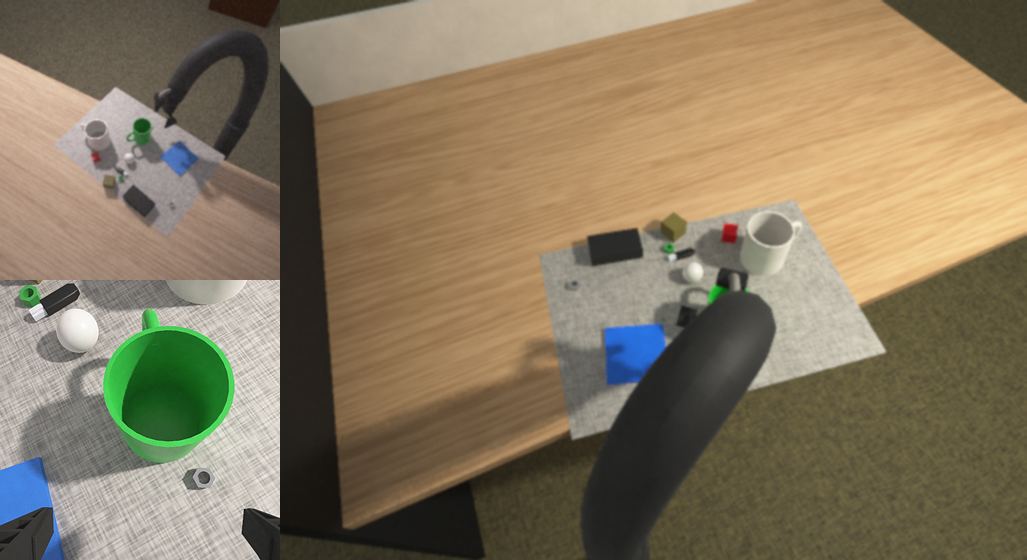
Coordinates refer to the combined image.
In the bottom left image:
| distance between the plug @ (55,301) and the mug @ (167,389) | 15.1 cm |
| distance to the point at (0,517) minus distance to the point at (215,386) | 4.3 cm |
| line length the point at (243,336) to the point at (215,386) | 11.6 cm |
